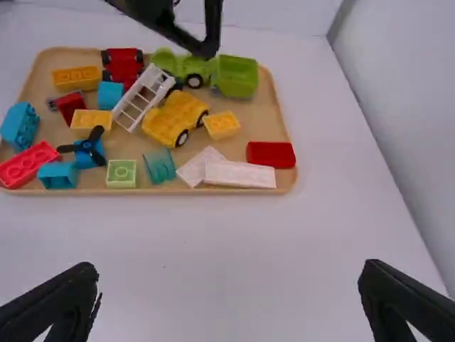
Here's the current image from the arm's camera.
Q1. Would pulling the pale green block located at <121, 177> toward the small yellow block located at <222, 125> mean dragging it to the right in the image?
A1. yes

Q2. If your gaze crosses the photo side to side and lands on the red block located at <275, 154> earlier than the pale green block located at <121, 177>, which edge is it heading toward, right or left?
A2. left

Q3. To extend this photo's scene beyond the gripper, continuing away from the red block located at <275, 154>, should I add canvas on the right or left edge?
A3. left

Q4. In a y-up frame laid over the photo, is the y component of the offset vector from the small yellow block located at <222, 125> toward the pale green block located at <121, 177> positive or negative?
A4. negative

